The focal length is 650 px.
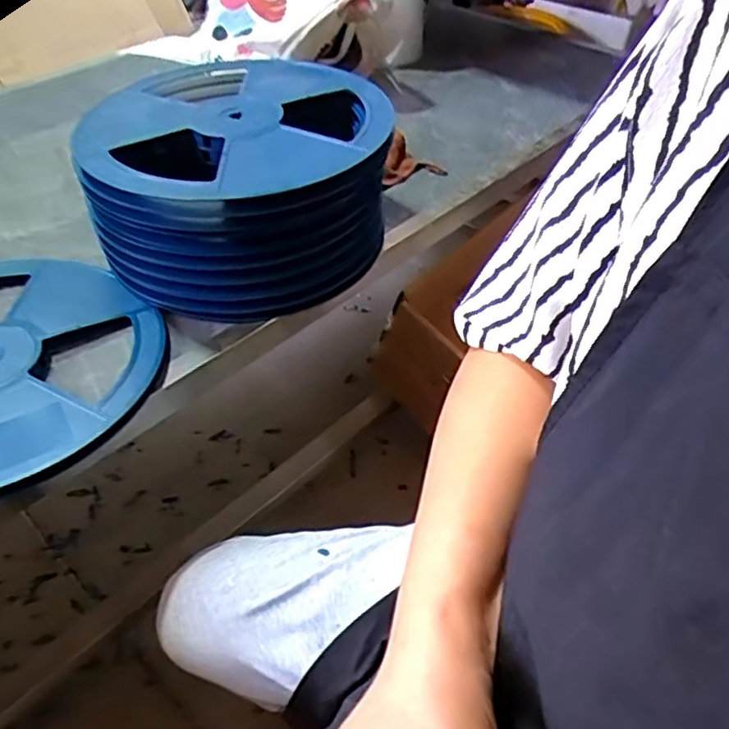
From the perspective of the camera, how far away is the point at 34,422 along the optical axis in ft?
1.831

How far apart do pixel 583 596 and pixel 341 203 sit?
0.466 meters

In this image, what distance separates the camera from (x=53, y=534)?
0.967 metres

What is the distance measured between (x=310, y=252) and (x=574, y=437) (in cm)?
42.8

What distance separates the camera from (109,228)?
0.641 metres

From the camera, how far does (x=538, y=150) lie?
2.885 feet

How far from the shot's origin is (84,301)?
26.31 inches

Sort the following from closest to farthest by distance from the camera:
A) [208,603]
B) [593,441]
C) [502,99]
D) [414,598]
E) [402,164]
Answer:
[593,441]
[414,598]
[208,603]
[402,164]
[502,99]

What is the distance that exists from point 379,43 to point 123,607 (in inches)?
33.76

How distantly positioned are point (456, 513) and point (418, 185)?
0.608 metres

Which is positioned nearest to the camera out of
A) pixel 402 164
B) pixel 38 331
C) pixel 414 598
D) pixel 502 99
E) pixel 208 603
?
pixel 414 598

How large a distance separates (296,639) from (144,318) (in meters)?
0.340

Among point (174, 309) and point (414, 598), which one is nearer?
point (414, 598)

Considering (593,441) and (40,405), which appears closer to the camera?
(593,441)

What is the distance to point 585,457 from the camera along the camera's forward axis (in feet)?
0.796

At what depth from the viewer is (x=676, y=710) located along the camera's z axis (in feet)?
0.592

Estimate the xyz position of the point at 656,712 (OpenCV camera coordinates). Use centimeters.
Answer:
(8.4, 10.0, 18.6)

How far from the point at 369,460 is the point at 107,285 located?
0.521 meters

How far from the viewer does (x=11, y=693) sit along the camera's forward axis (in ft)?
2.318

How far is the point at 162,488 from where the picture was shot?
3.377 feet

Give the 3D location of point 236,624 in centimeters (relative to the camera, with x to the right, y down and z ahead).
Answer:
(-10.9, 22.1, 54.8)

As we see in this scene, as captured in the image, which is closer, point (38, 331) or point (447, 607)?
point (447, 607)

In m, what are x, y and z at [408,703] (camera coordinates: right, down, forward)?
(0.016, 0.120, 0.229)
